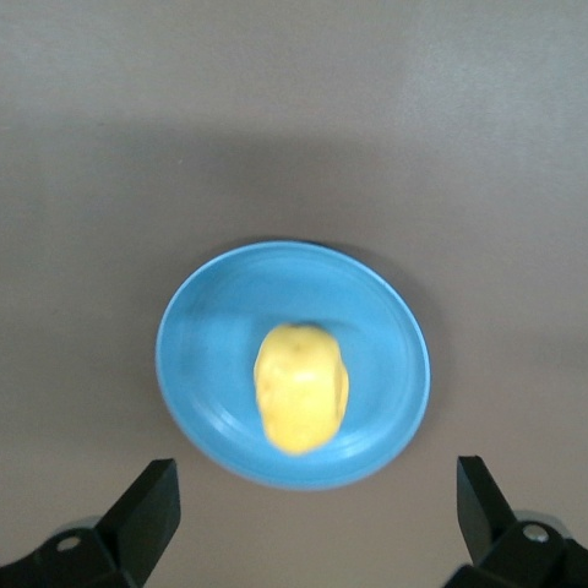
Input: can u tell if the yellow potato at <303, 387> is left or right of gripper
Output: Left.
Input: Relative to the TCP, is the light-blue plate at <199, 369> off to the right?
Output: No.
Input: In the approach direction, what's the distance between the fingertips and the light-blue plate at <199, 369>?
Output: 200 millimeters.
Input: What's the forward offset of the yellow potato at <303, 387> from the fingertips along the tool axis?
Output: 142 millimeters.
